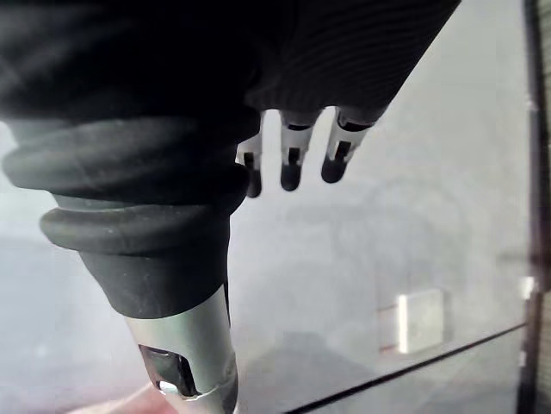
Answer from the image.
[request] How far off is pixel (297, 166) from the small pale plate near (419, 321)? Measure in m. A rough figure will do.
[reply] 0.38
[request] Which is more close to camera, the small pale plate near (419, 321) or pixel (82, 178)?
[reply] pixel (82, 178)
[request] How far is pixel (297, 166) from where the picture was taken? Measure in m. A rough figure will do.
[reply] 0.18
